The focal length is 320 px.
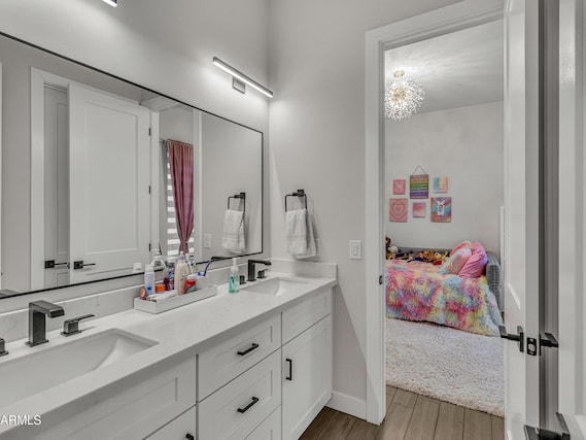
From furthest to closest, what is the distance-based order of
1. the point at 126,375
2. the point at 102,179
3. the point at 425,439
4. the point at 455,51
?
1. the point at 455,51
2. the point at 425,439
3. the point at 102,179
4. the point at 126,375

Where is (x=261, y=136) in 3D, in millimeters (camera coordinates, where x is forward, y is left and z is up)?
(2359, 233, 610)

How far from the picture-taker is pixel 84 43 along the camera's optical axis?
1.33 m

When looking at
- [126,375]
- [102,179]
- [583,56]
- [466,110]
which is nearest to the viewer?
[583,56]

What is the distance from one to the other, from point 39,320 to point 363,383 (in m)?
1.72

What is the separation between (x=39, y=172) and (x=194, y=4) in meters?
1.24

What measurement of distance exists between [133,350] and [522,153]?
143cm

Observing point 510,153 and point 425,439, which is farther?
point 425,439

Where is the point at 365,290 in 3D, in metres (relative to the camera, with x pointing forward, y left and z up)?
(2.02, -0.45, -0.44)

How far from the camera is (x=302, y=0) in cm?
225

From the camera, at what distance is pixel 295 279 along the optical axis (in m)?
2.14

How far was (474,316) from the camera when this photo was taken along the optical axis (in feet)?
10.7

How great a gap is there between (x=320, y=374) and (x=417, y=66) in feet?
10.4

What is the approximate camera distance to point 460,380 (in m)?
2.40

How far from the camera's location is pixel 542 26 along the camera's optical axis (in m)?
0.85

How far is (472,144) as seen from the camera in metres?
4.70

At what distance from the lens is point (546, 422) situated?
2.80 feet

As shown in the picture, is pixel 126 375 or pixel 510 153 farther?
pixel 510 153

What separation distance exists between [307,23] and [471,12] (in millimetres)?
1034

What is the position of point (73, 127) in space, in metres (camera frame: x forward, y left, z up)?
(1.30, 0.88, 0.37)

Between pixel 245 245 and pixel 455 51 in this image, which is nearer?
pixel 245 245

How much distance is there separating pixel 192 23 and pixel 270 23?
81cm

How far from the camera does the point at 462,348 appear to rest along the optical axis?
2.92 m
